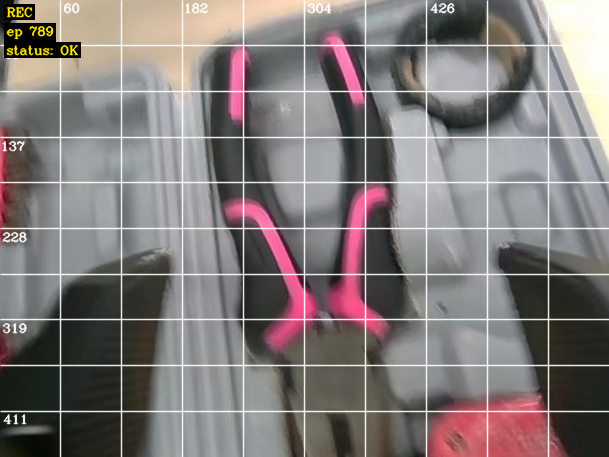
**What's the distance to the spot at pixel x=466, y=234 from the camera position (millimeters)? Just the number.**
162

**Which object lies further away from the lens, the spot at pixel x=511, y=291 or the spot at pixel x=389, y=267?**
spot at pixel x=389, y=267

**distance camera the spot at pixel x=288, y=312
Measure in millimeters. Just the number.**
153

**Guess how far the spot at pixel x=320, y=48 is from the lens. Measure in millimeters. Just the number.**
187

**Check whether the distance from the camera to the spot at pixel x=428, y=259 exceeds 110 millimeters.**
yes

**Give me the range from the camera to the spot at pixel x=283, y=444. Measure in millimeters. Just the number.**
146

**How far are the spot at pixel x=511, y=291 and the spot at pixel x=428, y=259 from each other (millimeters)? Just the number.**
56

